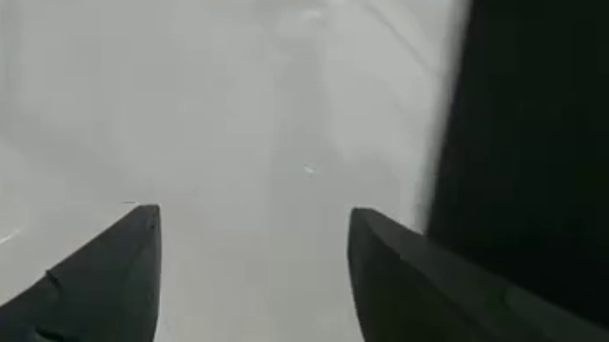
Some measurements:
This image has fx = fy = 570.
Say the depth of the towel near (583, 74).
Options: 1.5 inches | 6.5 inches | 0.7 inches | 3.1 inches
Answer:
6.5 inches
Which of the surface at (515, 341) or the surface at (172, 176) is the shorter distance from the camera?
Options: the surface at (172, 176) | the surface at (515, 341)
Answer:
the surface at (515, 341)
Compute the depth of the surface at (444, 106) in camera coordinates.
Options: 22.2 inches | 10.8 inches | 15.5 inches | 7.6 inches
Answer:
7.6 inches
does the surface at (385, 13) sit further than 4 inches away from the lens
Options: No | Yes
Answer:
Yes
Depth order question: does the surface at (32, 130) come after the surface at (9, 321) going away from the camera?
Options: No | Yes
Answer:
Yes
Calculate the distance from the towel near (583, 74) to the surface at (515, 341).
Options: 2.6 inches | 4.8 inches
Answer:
4.8 inches
